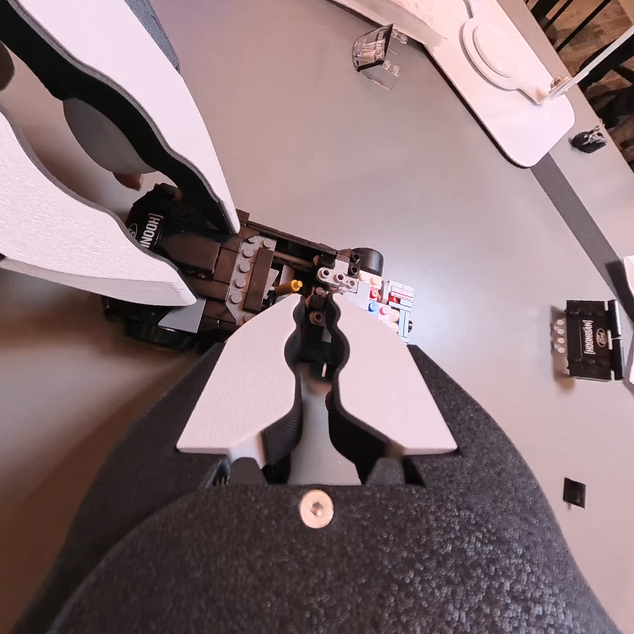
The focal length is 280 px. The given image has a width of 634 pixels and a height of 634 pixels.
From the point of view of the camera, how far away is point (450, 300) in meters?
0.21

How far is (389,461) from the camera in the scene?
60 mm

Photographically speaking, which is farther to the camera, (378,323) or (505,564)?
(378,323)

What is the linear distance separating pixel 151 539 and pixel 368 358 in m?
0.07

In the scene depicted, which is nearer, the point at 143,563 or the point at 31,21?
the point at 143,563

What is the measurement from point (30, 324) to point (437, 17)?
0.41m

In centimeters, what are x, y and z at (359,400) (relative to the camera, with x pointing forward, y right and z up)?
(7.5, 1.2, -2.3)

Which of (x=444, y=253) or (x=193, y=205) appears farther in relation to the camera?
(x=444, y=253)

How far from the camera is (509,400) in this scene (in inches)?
8.05

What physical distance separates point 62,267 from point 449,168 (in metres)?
0.27

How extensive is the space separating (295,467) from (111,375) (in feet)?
0.33

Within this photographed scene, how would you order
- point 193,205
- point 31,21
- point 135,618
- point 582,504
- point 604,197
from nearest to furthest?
1. point 135,618
2. point 31,21
3. point 193,205
4. point 582,504
5. point 604,197

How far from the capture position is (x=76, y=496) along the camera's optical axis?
11.5cm

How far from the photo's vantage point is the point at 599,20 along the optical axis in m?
2.33

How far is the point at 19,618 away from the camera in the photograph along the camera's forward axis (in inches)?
4.05

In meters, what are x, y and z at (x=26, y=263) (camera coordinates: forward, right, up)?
(0.069, -0.073, 0.014)

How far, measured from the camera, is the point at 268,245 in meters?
0.14

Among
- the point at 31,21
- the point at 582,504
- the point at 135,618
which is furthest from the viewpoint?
the point at 582,504

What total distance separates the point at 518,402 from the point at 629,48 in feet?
9.00

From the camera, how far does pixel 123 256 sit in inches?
3.37

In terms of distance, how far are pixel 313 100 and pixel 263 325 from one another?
0.629 ft

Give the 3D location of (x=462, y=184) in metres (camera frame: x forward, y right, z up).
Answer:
(0.238, 0.126, 0.115)

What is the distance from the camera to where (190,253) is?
0.12 metres
